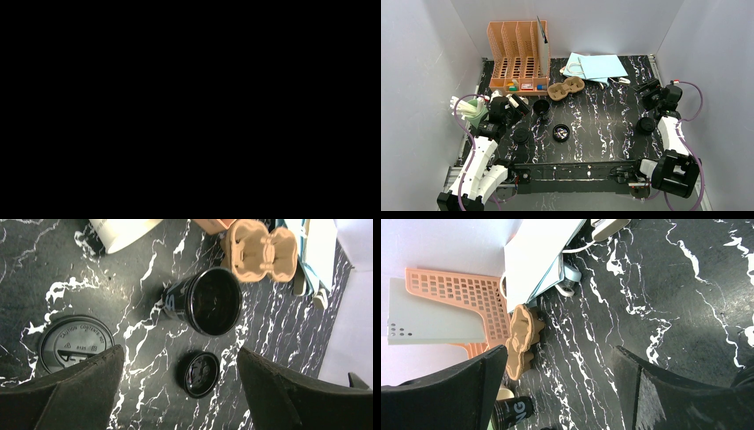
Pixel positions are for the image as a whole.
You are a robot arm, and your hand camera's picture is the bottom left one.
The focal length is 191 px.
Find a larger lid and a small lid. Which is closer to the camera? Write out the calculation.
Larger lid: pixel (72, 342), depth ≈ 23.6 cm
Small lid: pixel (200, 373), depth ≈ 37.3 cm
Comparison: 23.6 < 37.3
Closer to the camera: larger lid
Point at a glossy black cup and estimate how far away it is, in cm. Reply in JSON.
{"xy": [213, 300], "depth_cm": 29.3}
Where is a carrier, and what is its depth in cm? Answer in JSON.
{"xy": [259, 250], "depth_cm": 36.2}
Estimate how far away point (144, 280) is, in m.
0.291
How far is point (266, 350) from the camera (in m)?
0.496
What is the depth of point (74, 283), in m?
0.241
